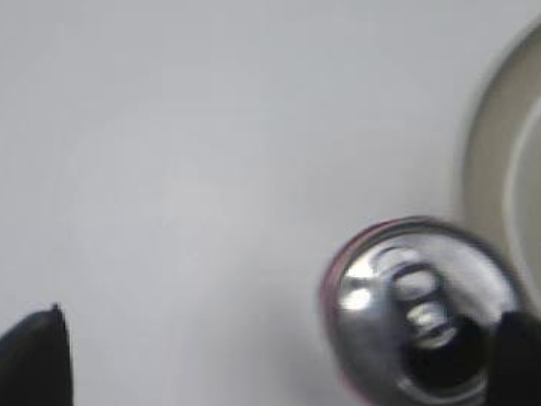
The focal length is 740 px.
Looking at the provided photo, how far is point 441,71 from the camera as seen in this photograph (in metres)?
0.348

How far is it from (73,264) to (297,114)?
0.414 feet

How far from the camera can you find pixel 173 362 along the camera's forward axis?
1.125 ft

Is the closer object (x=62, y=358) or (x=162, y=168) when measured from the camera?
(x=62, y=358)

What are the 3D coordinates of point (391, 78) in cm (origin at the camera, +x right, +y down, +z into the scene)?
(5.7, -5.9, 34.9)

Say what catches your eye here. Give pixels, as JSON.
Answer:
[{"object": "cola", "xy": [419, 314]}]

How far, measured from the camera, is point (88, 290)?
347 mm

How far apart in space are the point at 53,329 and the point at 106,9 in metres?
0.277

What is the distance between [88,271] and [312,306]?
0.105m

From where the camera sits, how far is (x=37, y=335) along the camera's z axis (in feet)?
0.351

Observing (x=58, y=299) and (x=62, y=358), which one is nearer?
(x=62, y=358)

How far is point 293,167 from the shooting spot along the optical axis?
348mm

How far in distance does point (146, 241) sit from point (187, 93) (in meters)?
0.073

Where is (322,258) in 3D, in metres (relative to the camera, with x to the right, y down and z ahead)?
(0.024, 0.025, 0.344)

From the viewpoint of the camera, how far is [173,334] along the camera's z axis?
34.4 cm

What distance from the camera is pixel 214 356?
342 mm

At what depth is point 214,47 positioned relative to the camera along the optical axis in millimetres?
354
